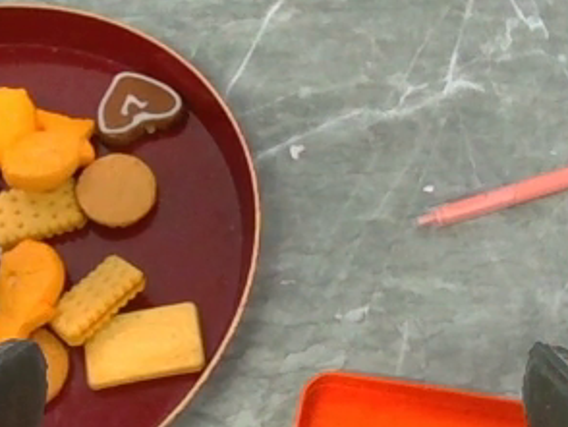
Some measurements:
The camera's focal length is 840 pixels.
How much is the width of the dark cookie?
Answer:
Around 4.7 cm
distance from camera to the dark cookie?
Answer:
Around 46.6 cm
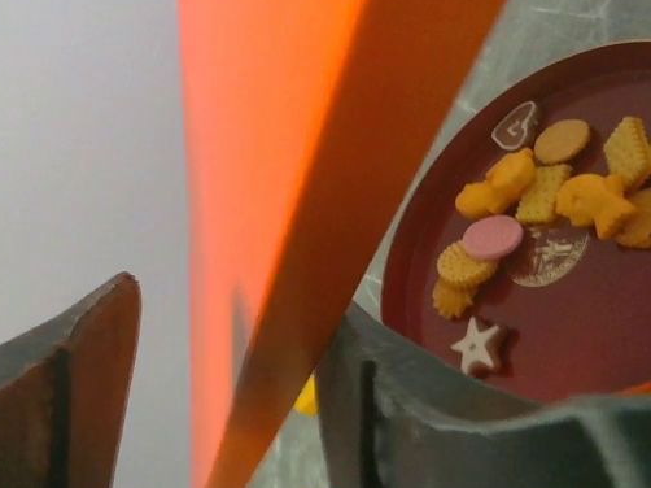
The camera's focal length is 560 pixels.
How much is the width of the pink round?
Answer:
Around 4.4 cm
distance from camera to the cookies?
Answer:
Around 36.0 cm
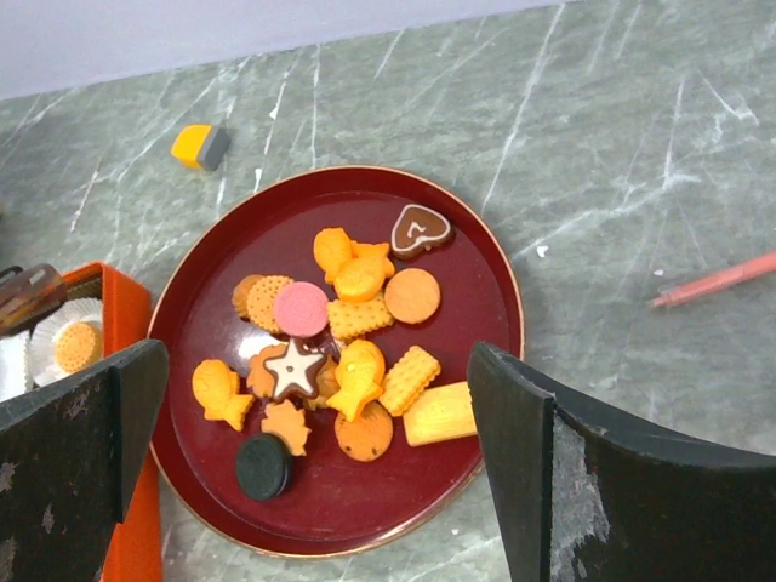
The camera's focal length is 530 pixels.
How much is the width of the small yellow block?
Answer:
Around 5.7 cm
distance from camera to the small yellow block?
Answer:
Around 52.7 cm
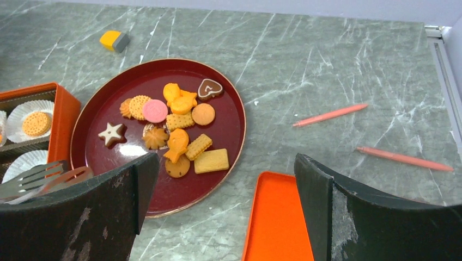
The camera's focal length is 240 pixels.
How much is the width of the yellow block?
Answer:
Around 5.5 cm
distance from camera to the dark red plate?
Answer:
Around 44.6 cm
